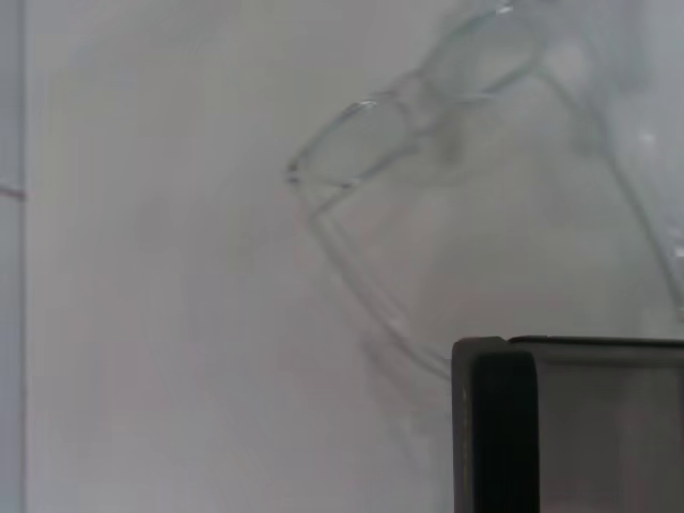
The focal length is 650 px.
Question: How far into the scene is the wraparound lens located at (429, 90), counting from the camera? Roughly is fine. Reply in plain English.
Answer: Seen from the camera, the wraparound lens located at (429, 90) lies at a depth of 35 centimeters.

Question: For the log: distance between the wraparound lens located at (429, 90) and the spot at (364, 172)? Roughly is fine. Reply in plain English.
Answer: As the crow flies, the wraparound lens located at (429, 90) to the spot at (364, 172) is 6 centimeters.

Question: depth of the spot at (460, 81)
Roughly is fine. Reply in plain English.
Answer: The range from the camera to the spot at (460, 81) is 34 centimeters.

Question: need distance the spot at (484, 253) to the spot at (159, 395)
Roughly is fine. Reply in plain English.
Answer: A straight line from the spot at (484, 253) to the spot at (159, 395) would be 21 centimeters long.

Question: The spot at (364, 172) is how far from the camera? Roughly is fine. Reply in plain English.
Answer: Relative to the camera, the spot at (364, 172) sits at a depth of 36 centimeters.

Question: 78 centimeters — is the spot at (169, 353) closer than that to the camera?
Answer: yes

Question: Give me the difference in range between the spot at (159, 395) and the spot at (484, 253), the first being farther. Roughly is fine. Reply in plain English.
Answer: The spot at (159, 395) is farther from the camera than the spot at (484, 253) by 8 centimeters.

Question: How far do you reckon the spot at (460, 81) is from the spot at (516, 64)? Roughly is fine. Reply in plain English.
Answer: Going straight from the spot at (460, 81) to the spot at (516, 64) covers 3 centimeters.

